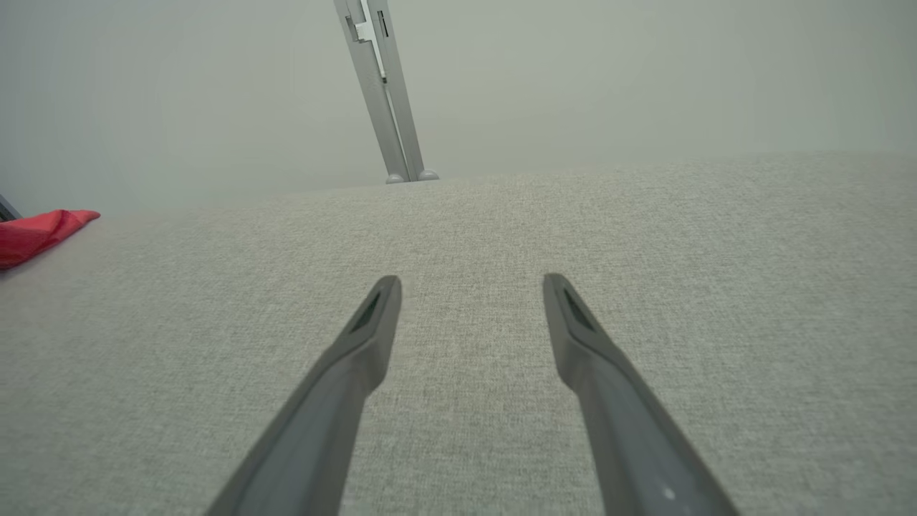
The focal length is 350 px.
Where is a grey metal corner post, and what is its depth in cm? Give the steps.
Location: (383, 87)
Edges: (363, 95), (404, 84)
Size in the image = sqrt((404 - 363)^2 + (95 - 84)^2) = 42 px
Actual size: about 7.5 cm
Distance from the camera = focal length * actual size / size in the image = 350 * 7.5 / 42 = 62.5 cm
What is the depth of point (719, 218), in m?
0.226
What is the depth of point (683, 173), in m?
0.287
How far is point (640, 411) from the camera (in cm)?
6.5
